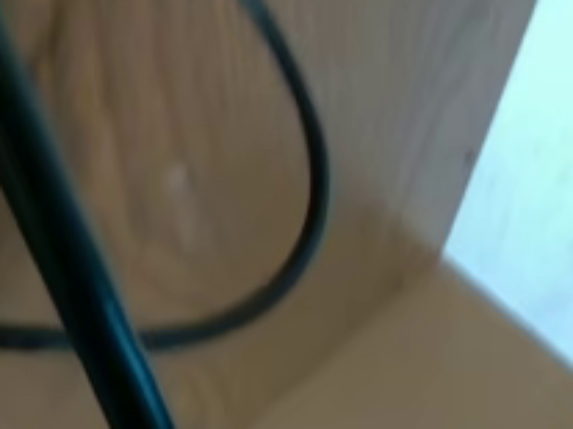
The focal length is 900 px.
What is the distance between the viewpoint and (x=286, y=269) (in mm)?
639

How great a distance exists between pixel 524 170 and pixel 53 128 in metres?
0.518

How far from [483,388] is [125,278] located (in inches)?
21.53

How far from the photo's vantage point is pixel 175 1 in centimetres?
33.0

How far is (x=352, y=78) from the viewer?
0.491 metres

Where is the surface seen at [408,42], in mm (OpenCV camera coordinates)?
(65, -94, 510)

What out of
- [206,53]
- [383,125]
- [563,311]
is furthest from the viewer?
[563,311]

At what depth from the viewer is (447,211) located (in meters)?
0.861

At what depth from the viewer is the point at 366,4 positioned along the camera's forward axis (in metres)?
0.441

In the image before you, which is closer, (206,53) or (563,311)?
(206,53)

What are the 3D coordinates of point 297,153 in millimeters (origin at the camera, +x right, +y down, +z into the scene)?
(5, -34, 512)

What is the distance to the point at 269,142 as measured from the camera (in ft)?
1.550

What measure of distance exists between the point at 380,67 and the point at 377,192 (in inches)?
6.79

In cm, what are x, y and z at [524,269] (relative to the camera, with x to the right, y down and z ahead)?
(21.9, 5.3, 86.8)

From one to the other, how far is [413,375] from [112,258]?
1.781 ft

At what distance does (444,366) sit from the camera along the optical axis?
91.9cm

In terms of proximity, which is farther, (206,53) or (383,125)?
(383,125)

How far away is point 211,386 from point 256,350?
0.048m

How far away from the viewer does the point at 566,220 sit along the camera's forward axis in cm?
76.7

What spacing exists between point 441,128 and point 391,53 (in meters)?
0.173

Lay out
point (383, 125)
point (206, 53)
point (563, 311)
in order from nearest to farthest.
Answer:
point (206, 53), point (383, 125), point (563, 311)

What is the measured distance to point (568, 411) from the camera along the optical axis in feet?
2.969

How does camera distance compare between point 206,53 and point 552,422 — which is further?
point 552,422
